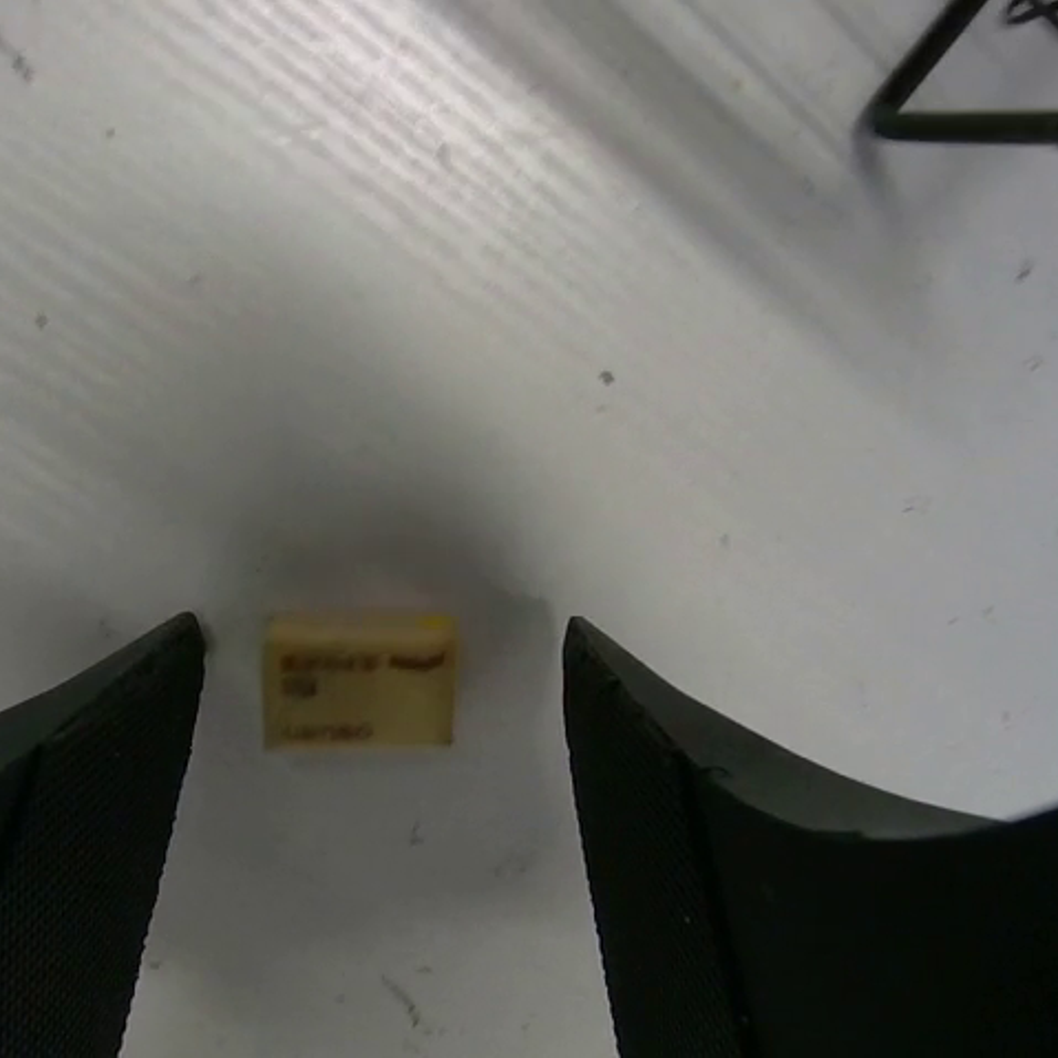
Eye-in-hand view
From where the picture was taken, the beige eraser is about fourteen centimetres away.
The span of the beige eraser along its longest direction is three centimetres.
A gripper closing on the beige eraser needs an opening of about two centimetres.
